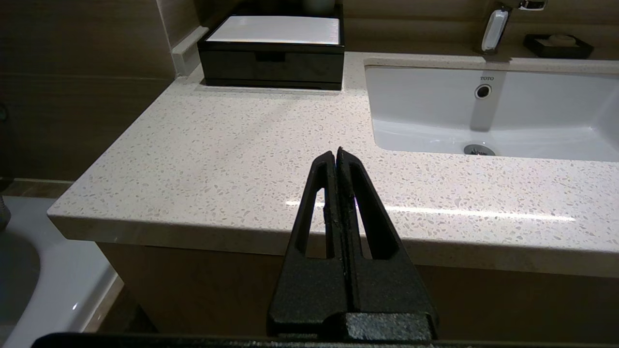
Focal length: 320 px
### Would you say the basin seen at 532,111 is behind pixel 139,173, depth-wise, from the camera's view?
Yes.

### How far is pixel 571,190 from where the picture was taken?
That's 317 millimeters.

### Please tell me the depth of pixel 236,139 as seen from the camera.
Its depth is about 387 millimeters.

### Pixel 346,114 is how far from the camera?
Approximately 434 millimeters.

